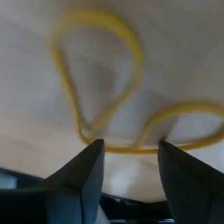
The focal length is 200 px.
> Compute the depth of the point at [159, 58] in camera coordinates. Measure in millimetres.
62 mm.
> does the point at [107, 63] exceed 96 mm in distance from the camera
No.
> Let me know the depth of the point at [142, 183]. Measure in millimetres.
174 mm.
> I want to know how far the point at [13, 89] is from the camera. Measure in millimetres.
89 mm.
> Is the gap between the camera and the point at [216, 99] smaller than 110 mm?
Yes.
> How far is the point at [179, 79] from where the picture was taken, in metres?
0.068 m.
